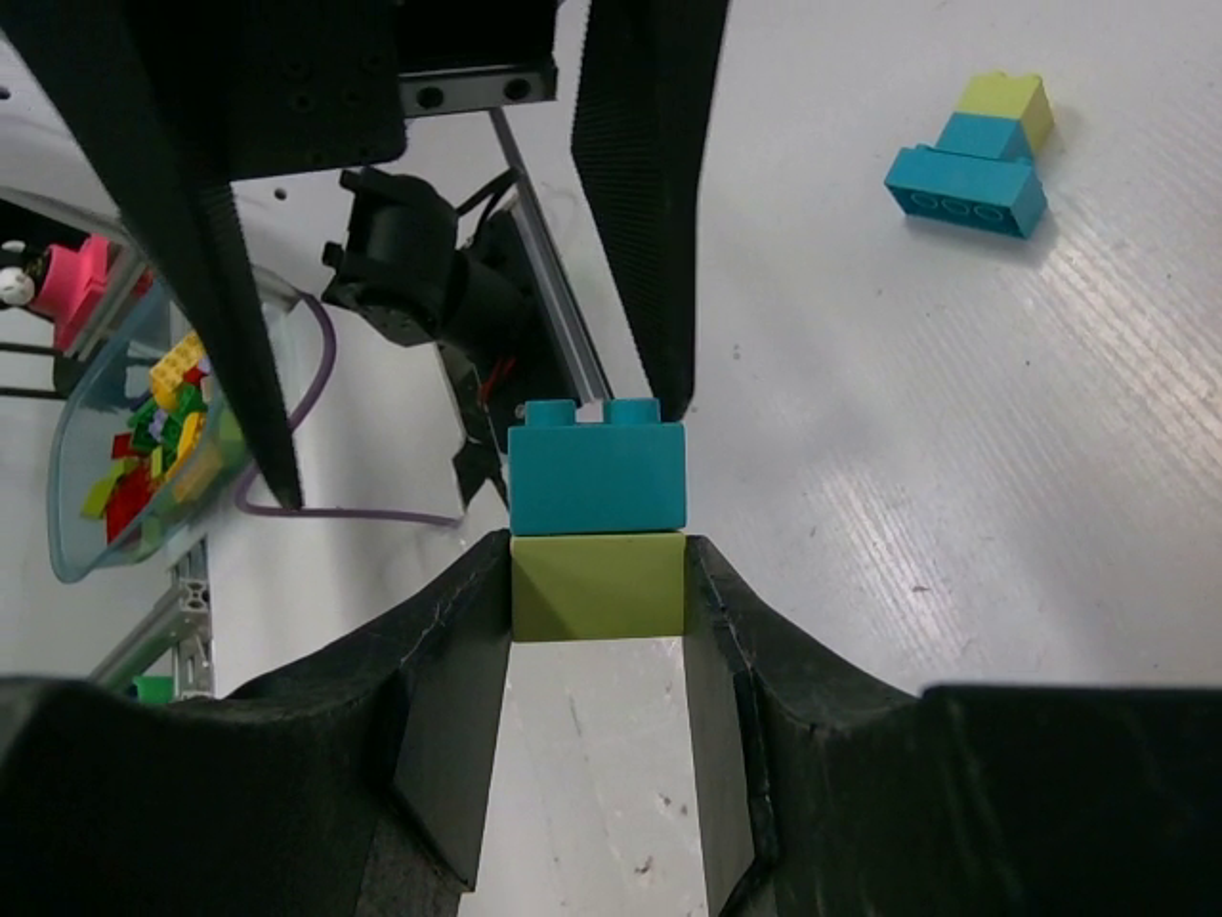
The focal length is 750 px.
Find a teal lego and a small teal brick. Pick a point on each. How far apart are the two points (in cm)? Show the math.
Teal lego: pixel (969, 134), depth ~ 33.5 cm
Small teal brick: pixel (613, 476), depth ~ 13.4 cm
Offset across the image ~ 21.6 cm
Depth offset = 33.5 - 13.4 = 20.1 cm
Distance = sqrt(offset across the image**2 + depth offset**2) = sqrt(21.6**2 + 20.1**2) = 29.5 cm
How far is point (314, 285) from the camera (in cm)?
43.9
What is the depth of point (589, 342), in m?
0.51
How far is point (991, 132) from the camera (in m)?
0.33
